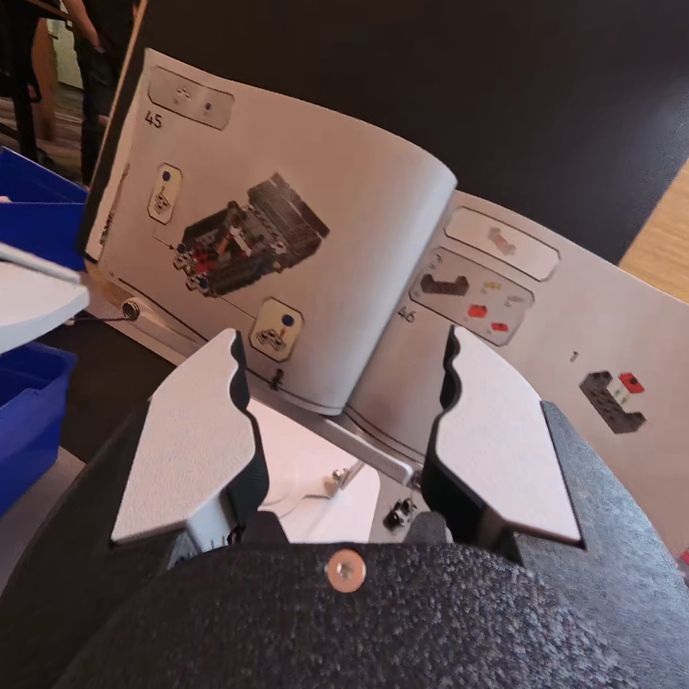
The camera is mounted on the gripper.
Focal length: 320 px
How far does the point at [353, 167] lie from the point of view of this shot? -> 138 mm
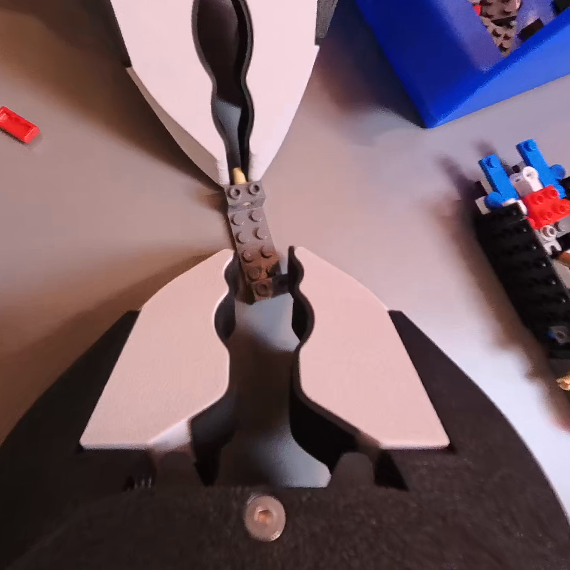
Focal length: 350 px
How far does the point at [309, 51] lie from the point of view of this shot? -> 113 mm
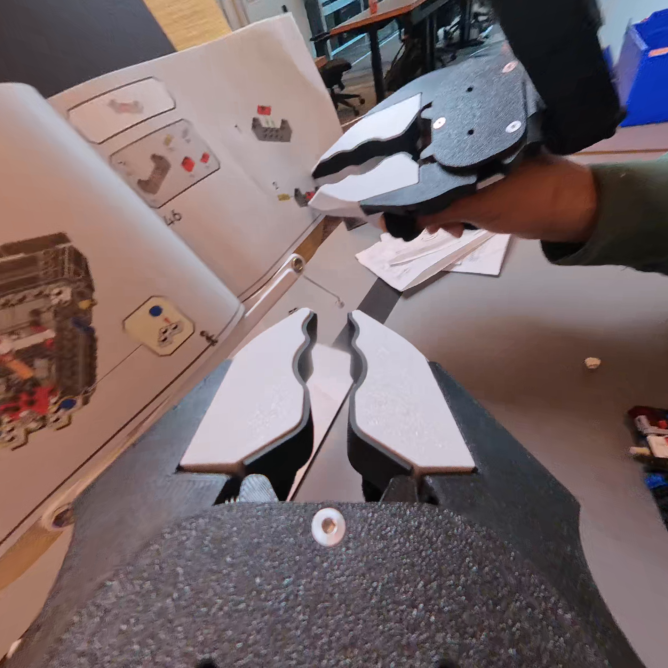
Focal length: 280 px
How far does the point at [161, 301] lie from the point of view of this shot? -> 141 mm
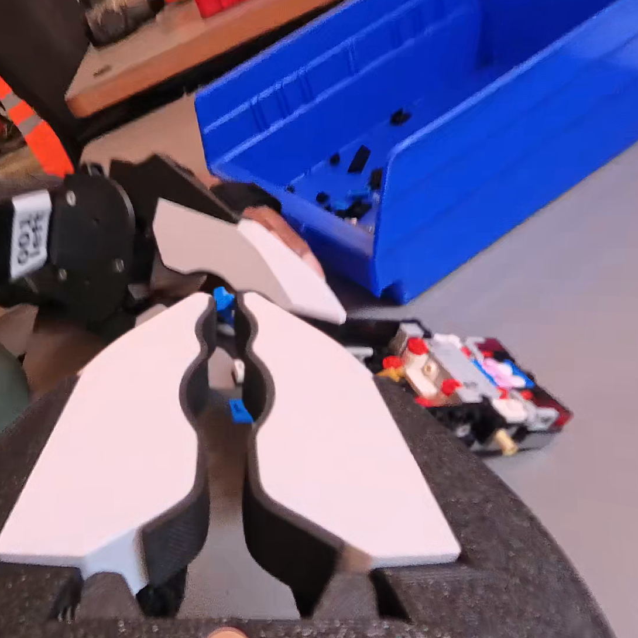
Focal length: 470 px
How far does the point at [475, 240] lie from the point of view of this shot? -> 292 mm
